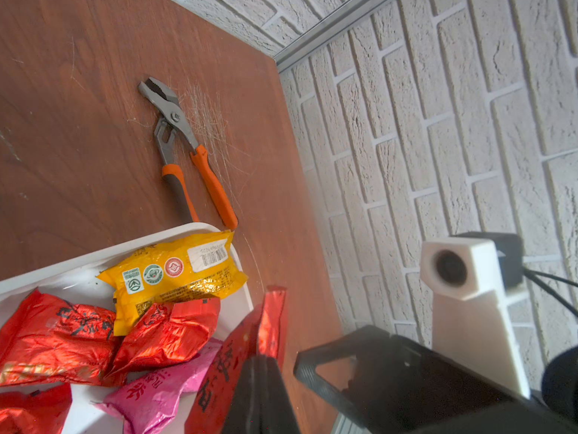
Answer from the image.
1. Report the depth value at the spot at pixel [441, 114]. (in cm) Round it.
49 cm from the camera.
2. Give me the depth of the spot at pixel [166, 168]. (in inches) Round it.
It's 10 in away.
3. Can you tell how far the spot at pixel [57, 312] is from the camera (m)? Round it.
0.16 m from the camera.
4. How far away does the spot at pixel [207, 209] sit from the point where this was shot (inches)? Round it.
Depth: 13 in.
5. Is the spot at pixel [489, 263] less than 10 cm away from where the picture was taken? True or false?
false
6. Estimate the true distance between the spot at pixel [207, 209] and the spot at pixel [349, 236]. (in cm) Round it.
Best guess: 38 cm.
